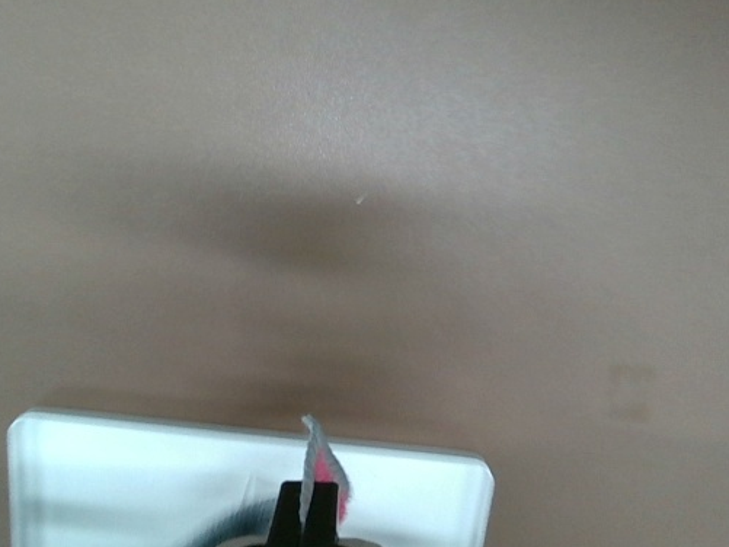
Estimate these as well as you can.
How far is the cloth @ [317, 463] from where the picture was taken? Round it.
18 cm
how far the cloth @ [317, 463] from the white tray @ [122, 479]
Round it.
15 cm
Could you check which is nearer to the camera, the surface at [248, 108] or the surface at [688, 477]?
the surface at [248, 108]
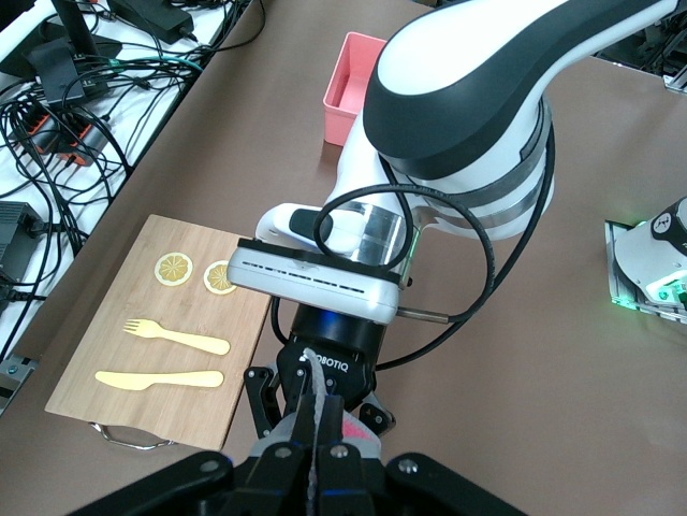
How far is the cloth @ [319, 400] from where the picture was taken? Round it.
16 cm
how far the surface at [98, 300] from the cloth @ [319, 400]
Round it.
64 cm
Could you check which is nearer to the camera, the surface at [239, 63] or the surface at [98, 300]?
the surface at [98, 300]
